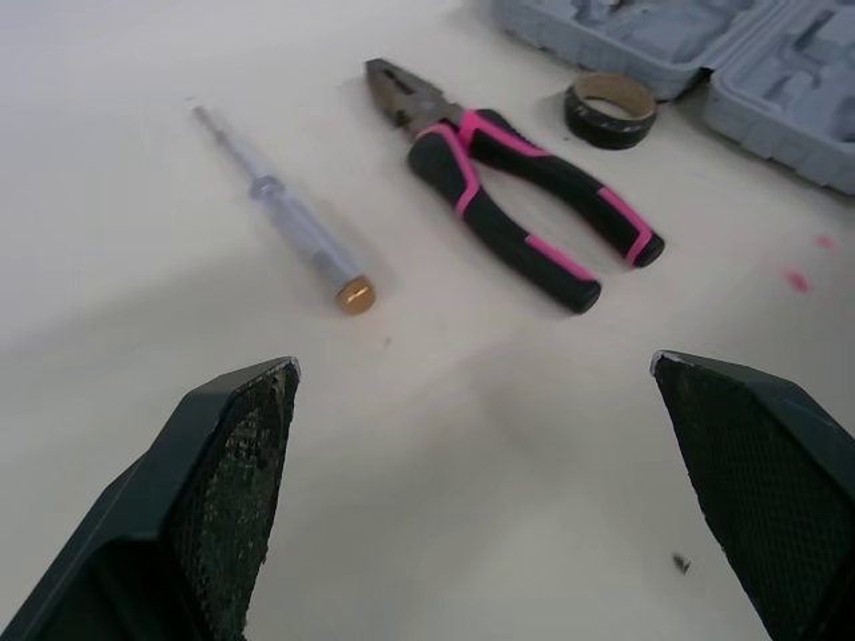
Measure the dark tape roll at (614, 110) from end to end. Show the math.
Real size ~ 3.9 cm
Endpoints: (565, 110), (656, 110)
Size in the image = 656 - 565 = 91 px
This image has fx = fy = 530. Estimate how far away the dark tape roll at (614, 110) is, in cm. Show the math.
Depth = focal length * real size / size in the image = 530 * 3.9 / 91 = 22.7 cm
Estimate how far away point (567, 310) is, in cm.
17.7
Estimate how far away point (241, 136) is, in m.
0.21
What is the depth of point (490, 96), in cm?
24.1
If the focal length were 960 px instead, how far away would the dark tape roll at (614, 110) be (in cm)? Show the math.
Depth = focal length * real size / size in the image = 960 * 3.9 / 91 = 41.1 cm
